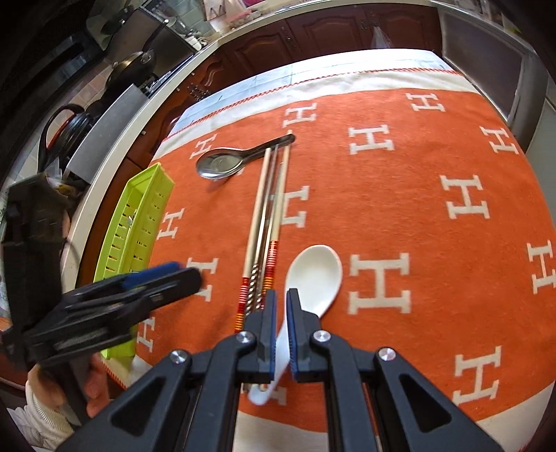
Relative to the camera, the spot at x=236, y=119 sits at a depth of 12.5 inches.
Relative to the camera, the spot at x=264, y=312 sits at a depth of 3.8 inches.
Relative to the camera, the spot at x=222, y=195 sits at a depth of 9.7 inches.
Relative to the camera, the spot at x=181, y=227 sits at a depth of 10.1 inches.
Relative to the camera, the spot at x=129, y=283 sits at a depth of 5.8 inches.
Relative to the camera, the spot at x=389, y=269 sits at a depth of 5.5 inches.
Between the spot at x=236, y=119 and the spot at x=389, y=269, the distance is 12.8 inches.
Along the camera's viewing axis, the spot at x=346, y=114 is 8.6 inches out.
